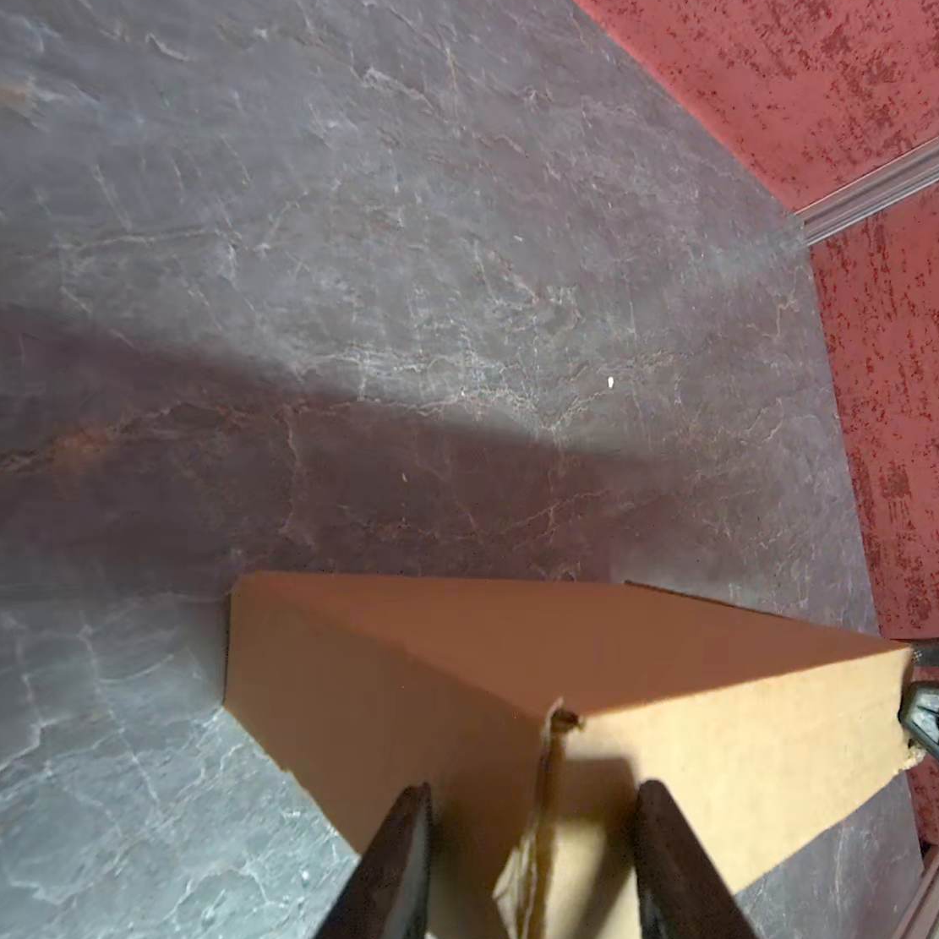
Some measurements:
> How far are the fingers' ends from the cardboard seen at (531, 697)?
About 2.1 cm
